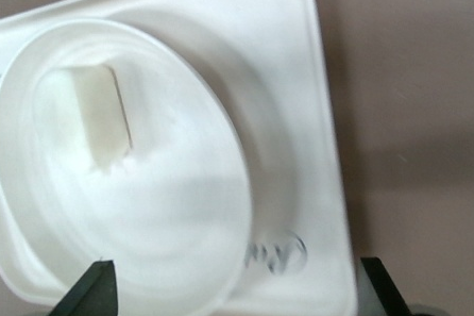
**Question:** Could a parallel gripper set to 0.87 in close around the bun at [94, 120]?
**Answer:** no

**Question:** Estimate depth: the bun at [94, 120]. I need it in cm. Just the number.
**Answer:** 23.6

